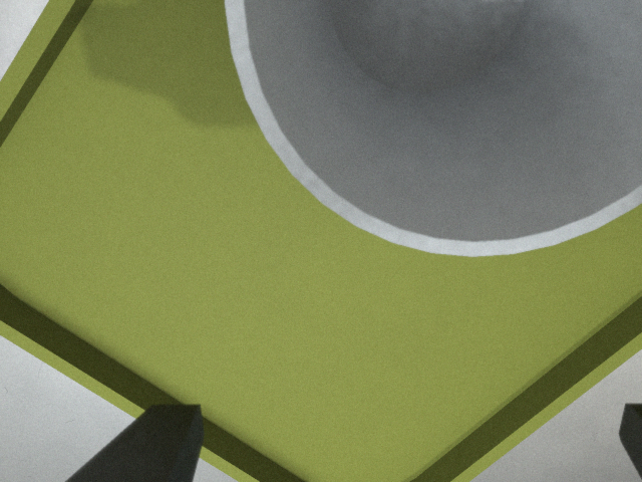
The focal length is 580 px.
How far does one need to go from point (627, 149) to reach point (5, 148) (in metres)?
0.178

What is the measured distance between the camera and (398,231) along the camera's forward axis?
0.107 metres

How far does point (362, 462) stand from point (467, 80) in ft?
0.513

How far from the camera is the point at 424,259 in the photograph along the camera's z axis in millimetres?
203

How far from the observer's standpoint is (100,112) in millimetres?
183

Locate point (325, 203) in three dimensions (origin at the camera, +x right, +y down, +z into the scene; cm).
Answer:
(0.1, -0.7, 10.5)

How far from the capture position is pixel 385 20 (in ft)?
0.549

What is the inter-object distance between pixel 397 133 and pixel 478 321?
0.312 feet

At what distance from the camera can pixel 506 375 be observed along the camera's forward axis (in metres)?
0.222

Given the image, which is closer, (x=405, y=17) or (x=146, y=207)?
(x=405, y=17)

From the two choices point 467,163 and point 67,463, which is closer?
point 467,163

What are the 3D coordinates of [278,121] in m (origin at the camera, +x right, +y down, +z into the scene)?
(-0.007, -0.021, 0.100)

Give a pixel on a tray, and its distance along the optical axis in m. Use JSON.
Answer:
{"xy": [267, 277], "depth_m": 0.206}

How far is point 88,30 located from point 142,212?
5.8cm

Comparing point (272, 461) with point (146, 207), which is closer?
point (146, 207)

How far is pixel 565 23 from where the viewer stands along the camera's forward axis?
144 mm

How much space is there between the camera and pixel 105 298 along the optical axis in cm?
21.1

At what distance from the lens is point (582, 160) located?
0.118 meters
